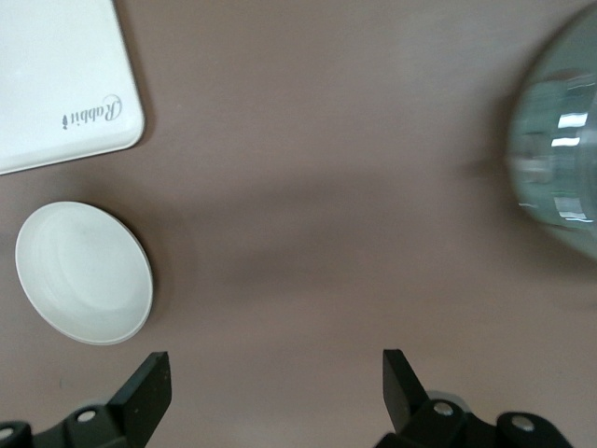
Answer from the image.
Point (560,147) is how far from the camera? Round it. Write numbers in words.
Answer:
ten inches
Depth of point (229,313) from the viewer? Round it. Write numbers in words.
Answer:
eighteen inches
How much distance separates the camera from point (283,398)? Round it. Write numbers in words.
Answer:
nineteen inches
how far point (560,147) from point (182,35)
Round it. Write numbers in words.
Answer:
fourteen inches
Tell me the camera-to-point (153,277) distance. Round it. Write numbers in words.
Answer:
nineteen inches
